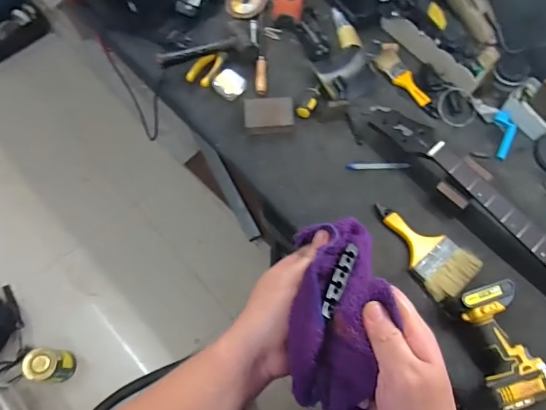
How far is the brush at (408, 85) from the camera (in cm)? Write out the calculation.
Edges: (387, 43), (435, 118)
True size across the line of sight ≈ 19.6 cm
Size in pixels = √((435 − 387)² + (118 − 43)²) = 89 px
Focal length ≈ 420 px
Distance = focal length × true size ÷ size in pixels = 420 × 19.6 ÷ 89 = 92.5 cm
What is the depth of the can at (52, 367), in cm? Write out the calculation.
Edges: (20, 364), (76, 364)
True size across the line of sight ≈ 18.5 cm
Size in pixels = 76 − 20 = 56 px
Distance = focal length × true size ÷ size in pixels = 420 × 18.5 ÷ 56 = 138.8 cm
